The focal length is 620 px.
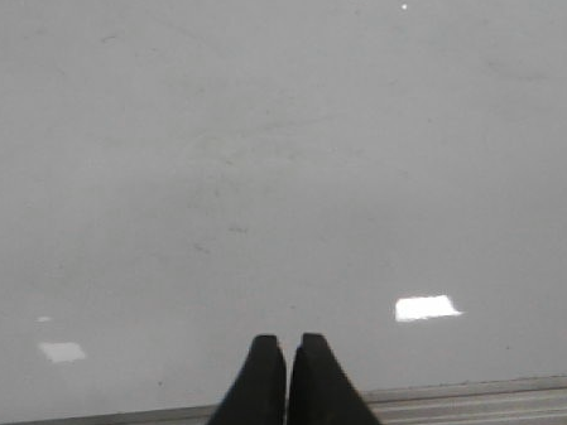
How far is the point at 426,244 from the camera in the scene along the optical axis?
6.71 inches

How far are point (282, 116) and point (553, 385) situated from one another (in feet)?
0.336

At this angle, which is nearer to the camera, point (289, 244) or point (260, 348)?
point (260, 348)

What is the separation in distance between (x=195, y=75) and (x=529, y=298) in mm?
112

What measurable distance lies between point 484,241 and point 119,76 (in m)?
0.114

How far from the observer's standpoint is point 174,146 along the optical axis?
0.180 metres

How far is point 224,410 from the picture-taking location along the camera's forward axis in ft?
0.280

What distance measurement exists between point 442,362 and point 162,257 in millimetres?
83

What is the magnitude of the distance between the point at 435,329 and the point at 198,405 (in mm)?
69

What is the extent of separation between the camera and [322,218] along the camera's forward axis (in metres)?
0.174

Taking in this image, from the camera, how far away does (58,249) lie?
18.2 centimetres

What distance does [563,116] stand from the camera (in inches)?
6.60

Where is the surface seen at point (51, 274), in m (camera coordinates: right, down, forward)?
(-0.067, 0.018, 0.182)

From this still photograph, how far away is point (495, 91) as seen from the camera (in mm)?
170

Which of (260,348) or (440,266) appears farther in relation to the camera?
(440,266)

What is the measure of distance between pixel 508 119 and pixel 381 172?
37mm

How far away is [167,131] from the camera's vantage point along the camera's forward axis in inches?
7.12

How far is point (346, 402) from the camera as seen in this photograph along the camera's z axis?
88 millimetres

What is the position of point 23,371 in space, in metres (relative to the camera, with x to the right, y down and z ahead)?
(-0.075, 0.046, 0.181)

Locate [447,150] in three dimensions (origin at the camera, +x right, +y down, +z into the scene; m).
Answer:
(0.045, -0.017, 0.171)
